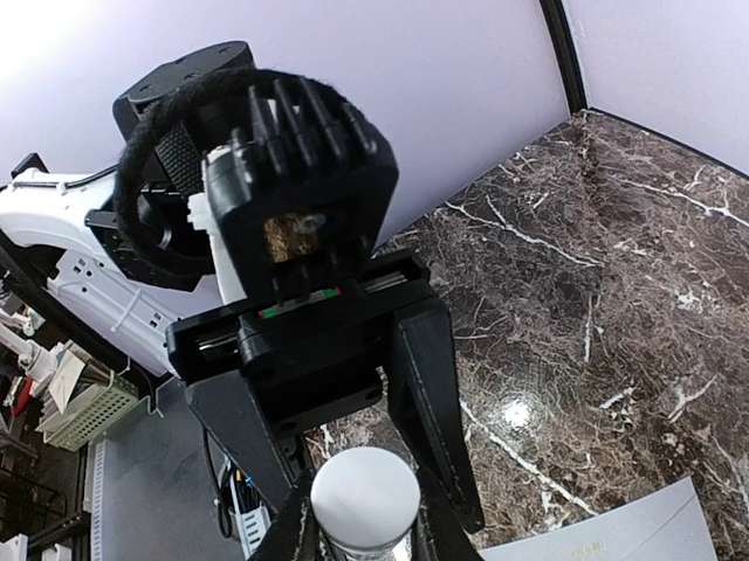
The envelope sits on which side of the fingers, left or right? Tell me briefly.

Right, as far as I can tell.

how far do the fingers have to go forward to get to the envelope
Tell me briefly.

Roughly 5.7 centimetres.

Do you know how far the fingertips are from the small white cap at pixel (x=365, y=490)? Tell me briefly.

Around 1.9 centimetres, I'd say.

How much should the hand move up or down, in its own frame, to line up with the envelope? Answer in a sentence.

Nudge it 20.0 centimetres down.

